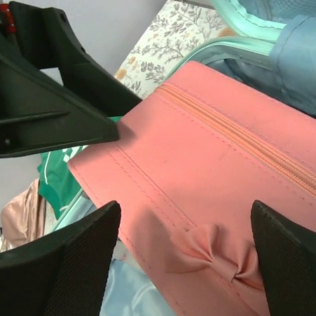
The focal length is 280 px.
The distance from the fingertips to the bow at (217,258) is 32 millimetres.
